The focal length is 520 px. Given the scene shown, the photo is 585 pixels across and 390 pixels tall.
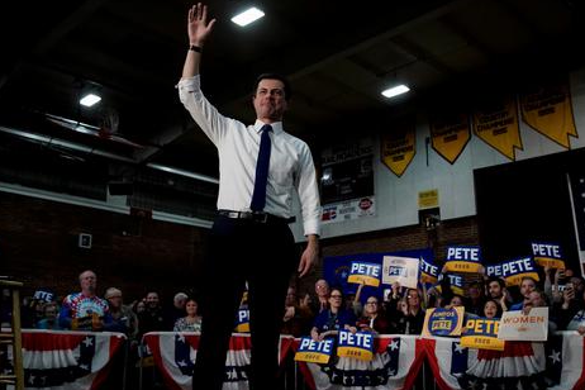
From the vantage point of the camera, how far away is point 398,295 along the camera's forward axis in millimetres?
7024

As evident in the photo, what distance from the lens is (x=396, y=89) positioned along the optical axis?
10329 millimetres

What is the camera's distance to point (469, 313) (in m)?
5.65

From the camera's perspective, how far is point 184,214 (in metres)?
13.7

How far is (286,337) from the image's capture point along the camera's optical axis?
6.22 metres

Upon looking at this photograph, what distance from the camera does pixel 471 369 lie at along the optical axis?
16.4ft

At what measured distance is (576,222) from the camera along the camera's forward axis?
8942mm

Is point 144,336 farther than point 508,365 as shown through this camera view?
Yes

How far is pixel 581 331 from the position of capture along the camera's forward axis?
455cm

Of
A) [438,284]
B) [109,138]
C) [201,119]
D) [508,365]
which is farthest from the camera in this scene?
[109,138]

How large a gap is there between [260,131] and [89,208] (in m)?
10.7

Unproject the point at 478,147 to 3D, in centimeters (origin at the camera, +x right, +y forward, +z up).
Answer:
(359, 1021, 91)

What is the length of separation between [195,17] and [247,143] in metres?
0.60

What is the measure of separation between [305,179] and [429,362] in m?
3.57

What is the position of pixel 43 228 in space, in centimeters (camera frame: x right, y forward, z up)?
(-537, 1115, -72)

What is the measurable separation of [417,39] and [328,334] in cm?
545

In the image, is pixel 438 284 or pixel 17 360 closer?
pixel 17 360

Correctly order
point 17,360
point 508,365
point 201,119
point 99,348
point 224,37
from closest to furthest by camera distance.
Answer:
point 201,119 → point 17,360 → point 508,365 → point 99,348 → point 224,37

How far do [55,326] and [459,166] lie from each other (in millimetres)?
7722

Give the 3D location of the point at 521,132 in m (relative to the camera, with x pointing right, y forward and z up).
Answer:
(4.19, 9.70, 1.14)

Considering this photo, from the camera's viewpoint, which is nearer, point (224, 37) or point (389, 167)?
point (224, 37)

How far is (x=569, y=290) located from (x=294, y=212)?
7.61 meters

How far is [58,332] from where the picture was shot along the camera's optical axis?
5.53 meters
